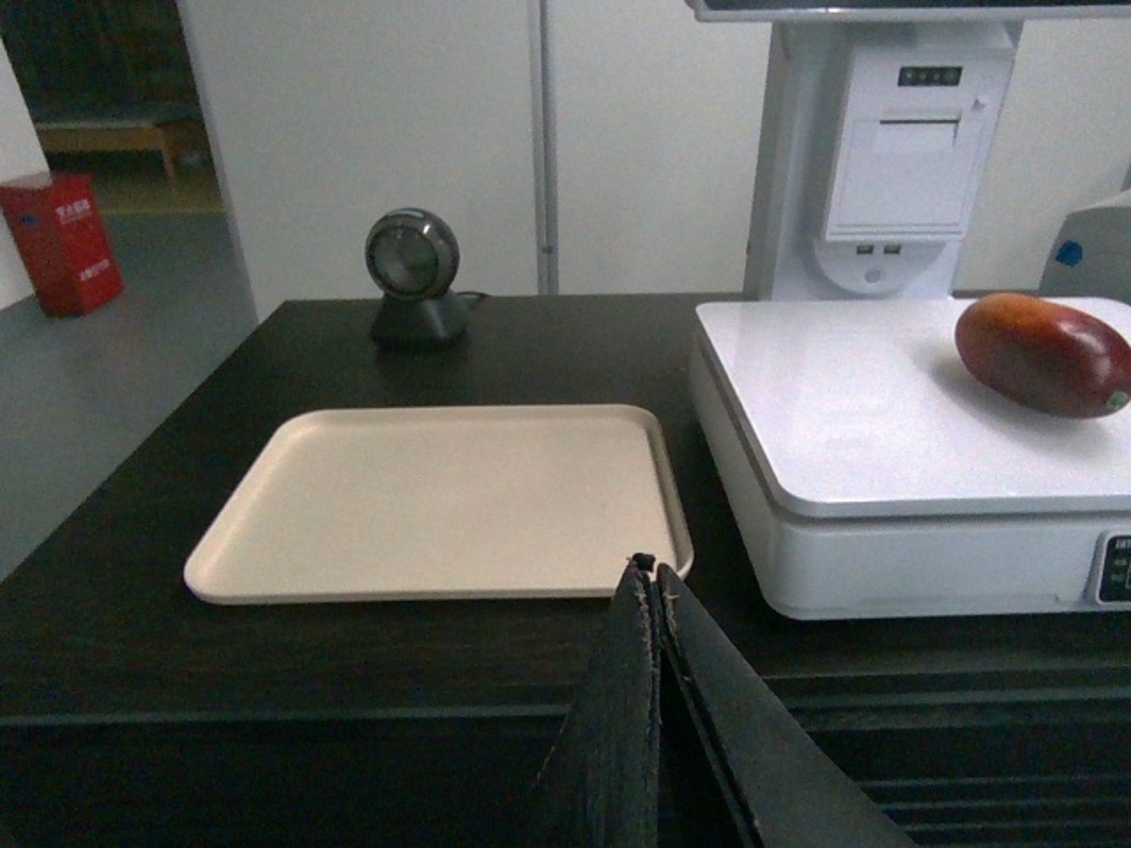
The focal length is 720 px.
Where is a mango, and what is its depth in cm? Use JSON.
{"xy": [1047, 354], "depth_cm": 38.4}
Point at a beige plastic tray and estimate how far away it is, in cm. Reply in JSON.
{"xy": [462, 502], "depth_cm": 48.6}
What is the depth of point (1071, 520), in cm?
34.9
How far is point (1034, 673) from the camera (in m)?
0.357
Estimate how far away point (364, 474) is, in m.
0.520
